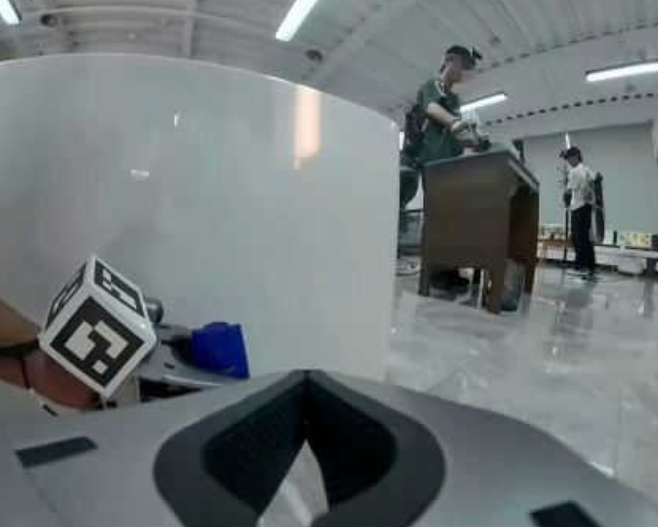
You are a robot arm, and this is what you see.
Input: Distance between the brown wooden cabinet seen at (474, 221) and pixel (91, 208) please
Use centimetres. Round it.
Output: 135
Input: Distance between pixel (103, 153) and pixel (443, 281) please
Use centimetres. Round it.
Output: 175
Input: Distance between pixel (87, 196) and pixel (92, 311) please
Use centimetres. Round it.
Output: 18
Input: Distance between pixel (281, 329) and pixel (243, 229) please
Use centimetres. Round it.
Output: 17
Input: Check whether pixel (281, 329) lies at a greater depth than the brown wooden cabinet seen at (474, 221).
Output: Nope
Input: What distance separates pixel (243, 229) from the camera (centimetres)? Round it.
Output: 31
